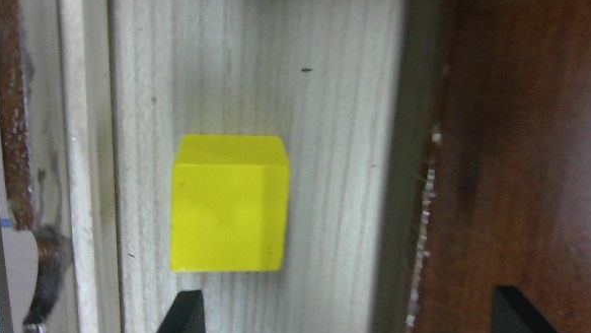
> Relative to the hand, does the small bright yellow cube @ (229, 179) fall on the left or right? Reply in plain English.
For alignment with the small bright yellow cube @ (229, 179), the direction of travel is left.
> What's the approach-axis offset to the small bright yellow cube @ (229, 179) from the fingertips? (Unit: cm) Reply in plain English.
The along-axis distance from the fingertips to the small bright yellow cube @ (229, 179) works out to 3.8 cm.
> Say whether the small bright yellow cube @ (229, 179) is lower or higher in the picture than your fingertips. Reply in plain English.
The small bright yellow cube @ (229, 179) is higher in the picture.
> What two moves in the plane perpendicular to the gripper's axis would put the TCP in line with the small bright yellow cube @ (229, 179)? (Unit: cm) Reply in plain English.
In the end effector's frame, pointing the fingers straight at the small bright yellow cube @ (229, 179) calls for a shift of 4.5 cm to the left and 3.3 cm up.
